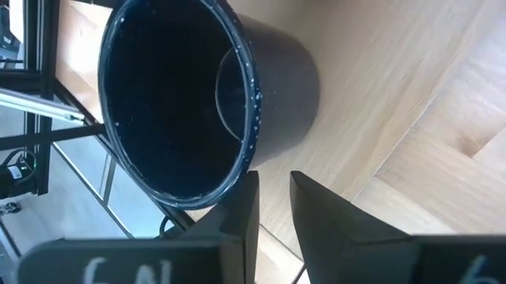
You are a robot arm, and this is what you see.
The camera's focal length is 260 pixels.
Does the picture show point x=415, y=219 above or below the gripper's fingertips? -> below
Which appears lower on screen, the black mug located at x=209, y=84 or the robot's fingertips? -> the robot's fingertips
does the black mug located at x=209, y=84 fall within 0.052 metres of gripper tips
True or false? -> false
